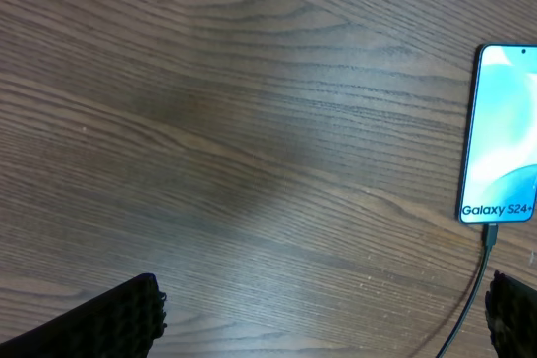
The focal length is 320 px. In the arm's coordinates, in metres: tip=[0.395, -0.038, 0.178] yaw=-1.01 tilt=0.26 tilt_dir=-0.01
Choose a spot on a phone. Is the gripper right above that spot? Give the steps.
Phone: at (518, 74)
Going straight down, the gripper lands at: (284, 168)
Error right in the image ≈ 0.196 m
Error up in the image ≈ 0.080 m
Image right, in the arm's axes = (cos(yaw), sin(yaw)) = (cos(-1.01), sin(-1.01)) = (0.532, -0.847)
Image up, in the arm's axes = (-sin(yaw), cos(yaw)) = (0.847, 0.532)
Move = error right × image right + error up × image up = 0.196 × (0.532, -0.847) + 0.080 × (0.847, 0.532) = (0.172, -0.123) m
Goal = tip + move = (0.395, -0.038) + (0.172, -0.123) = (0.567, -0.161) m
Length of the move = √(0.172² + (-0.123)²) = 0.211 m
Lined up (within 0.02 m)? 0.211 ≥ 0.02, so no
